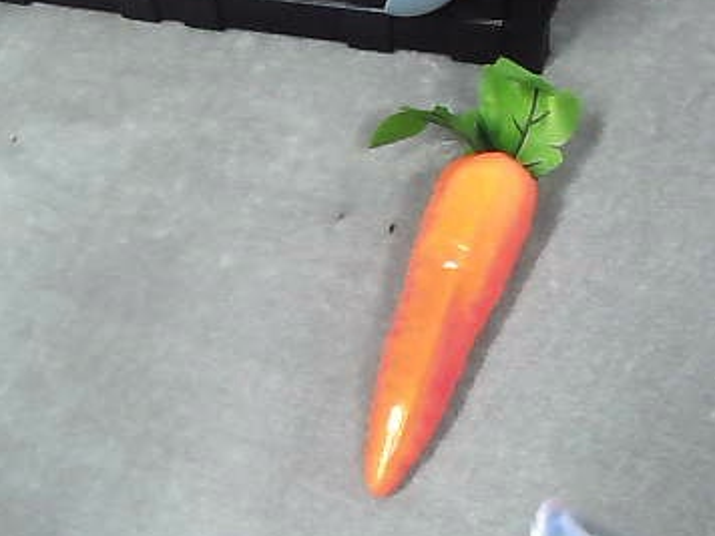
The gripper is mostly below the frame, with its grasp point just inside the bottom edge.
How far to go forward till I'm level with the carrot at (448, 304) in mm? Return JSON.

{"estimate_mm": 211}

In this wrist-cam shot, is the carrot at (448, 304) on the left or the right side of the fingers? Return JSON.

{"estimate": "right"}

